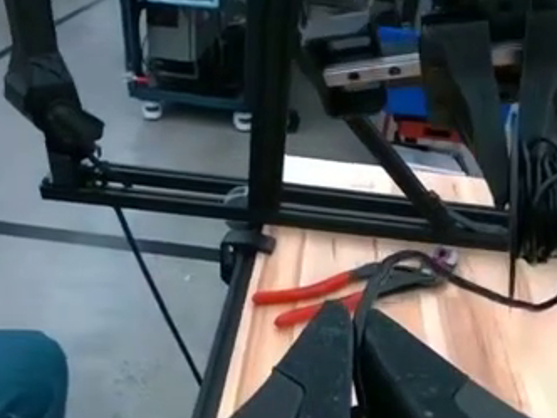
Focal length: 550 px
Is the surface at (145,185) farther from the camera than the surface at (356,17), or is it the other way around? The surface at (145,185)
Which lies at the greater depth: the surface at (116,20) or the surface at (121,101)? The surface at (116,20)
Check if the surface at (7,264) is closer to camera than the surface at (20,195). Yes
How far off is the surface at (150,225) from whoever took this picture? Roughly 1.92 m
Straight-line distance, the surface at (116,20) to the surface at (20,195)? Roughly 2.22 m
